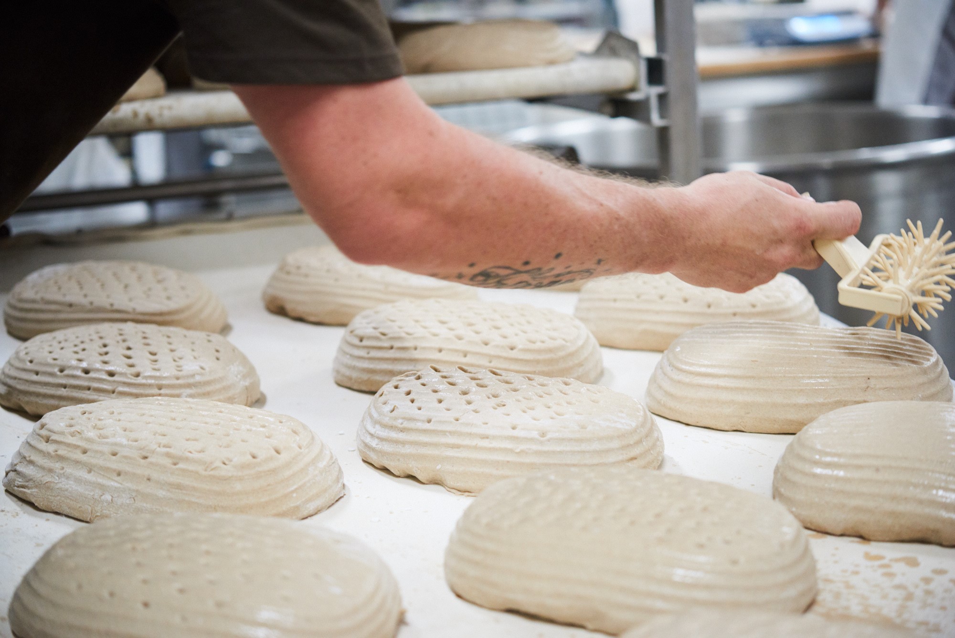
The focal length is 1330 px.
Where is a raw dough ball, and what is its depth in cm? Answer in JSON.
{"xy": [501, 426], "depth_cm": 105.5}
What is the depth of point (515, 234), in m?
0.99
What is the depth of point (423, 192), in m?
0.94
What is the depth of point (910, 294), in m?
1.11
